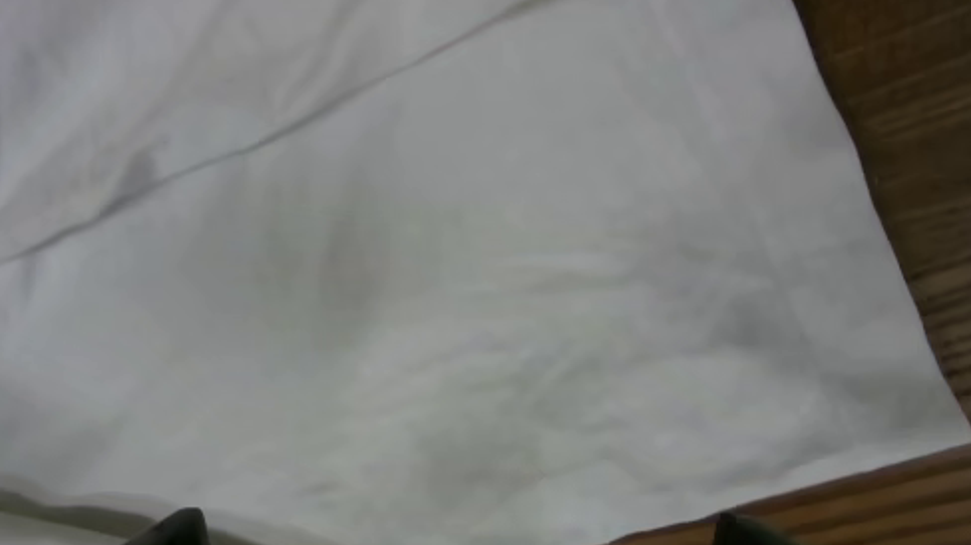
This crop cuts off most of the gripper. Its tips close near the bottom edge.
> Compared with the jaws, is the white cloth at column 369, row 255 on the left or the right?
Left
